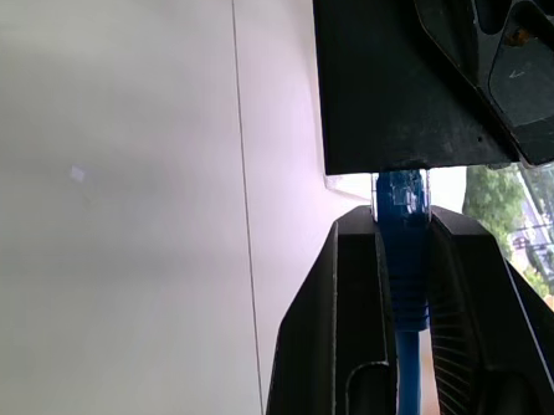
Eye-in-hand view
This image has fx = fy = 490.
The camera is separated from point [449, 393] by 71mm.
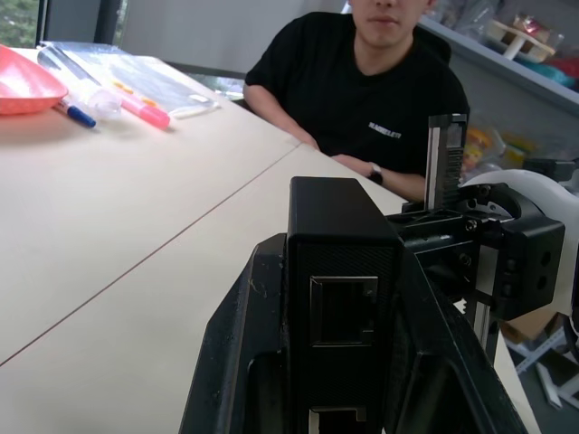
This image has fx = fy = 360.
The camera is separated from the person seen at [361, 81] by 840mm.
